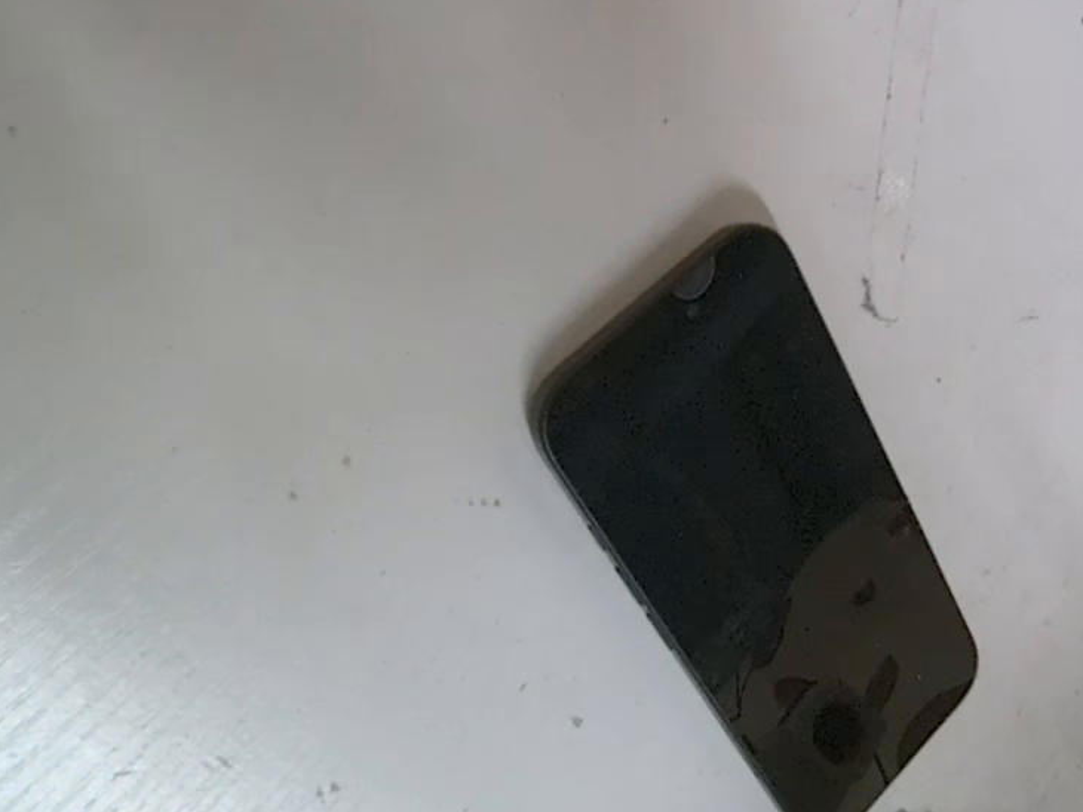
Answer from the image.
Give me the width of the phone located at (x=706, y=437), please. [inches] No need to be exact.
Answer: Probably around 3 inches.
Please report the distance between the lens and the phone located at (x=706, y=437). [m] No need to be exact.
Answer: I'd say 0.22 meters.
